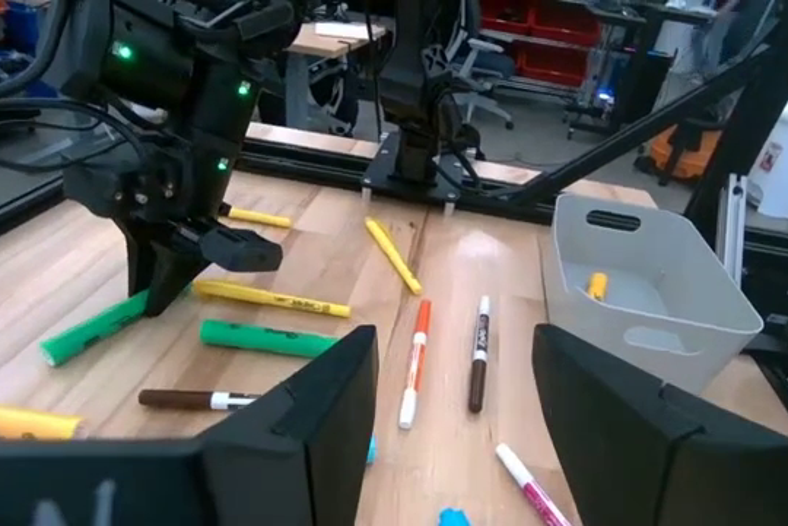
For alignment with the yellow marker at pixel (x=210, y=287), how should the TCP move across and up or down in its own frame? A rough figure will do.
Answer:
19 centimeters to the left and 10 centimeters down.
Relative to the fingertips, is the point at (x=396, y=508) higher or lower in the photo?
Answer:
Lower.
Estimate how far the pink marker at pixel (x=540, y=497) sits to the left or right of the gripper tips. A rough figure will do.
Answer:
7 centimeters to the right.
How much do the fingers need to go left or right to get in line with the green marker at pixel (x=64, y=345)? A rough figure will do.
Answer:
26 centimeters to the left.
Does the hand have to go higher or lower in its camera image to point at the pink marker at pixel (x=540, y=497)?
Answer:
Down.
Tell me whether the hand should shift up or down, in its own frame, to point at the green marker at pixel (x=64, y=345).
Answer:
Down.
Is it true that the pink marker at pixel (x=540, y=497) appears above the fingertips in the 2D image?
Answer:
No.
